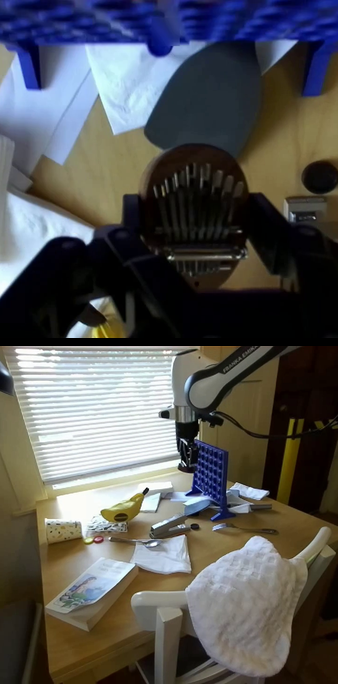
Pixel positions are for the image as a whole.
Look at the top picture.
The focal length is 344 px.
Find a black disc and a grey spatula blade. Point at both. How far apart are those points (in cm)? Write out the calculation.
Black disc: at (320, 177), depth ≈ 32.2 cm
Grey spatula blade: at (210, 99), depth ≈ 30.0 cm
Gap across the image ≈ 12.8 cm
Depth gap = 32.2 - 30.0 = 2.2 cm
Distance = √(gap across the image² + depth gap²) = √(12.8² + 2.2²) = 13.0 cm
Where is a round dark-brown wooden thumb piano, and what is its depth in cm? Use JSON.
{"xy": [195, 188], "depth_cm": 15.5}
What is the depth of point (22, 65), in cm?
32.2
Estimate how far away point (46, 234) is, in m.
0.382
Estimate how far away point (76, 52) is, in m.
0.331
